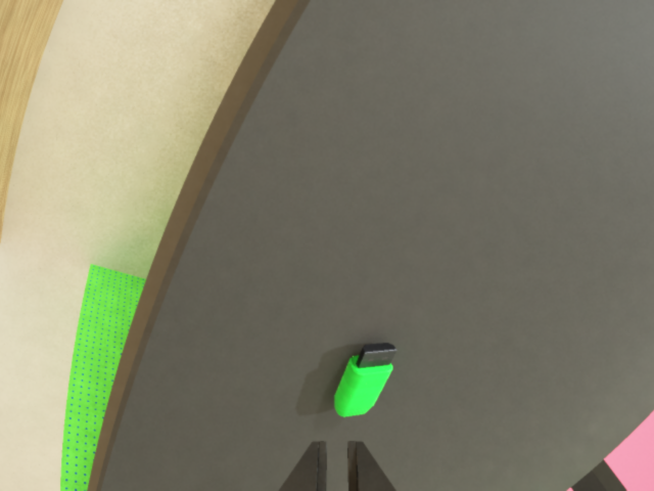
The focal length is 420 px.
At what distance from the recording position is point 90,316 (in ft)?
2.940

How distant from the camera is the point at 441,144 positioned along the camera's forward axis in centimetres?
11.8

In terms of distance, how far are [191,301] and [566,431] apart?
1.420ft

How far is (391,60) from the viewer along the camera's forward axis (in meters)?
0.099

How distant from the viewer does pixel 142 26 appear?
0.779 meters

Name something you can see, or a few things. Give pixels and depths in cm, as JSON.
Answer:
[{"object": "plug", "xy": [364, 378], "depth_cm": 15.3}]

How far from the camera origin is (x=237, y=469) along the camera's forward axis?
18.3 centimetres

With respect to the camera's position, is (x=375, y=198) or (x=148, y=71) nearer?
(x=375, y=198)

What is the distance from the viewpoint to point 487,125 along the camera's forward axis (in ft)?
0.391

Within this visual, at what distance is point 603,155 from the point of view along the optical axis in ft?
0.479

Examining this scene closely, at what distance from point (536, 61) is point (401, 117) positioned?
52mm

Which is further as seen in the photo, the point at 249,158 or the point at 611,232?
the point at 611,232

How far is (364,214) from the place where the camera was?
0.403 ft

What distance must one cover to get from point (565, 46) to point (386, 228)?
0.087m

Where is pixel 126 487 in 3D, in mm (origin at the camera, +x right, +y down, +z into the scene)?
(-101, 121, 167)

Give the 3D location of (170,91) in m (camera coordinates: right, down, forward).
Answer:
(-0.369, -0.361, 0.886)

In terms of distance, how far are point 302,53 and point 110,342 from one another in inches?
38.10

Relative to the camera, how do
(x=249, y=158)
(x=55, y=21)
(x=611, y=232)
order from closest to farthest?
(x=249, y=158) < (x=611, y=232) < (x=55, y=21)
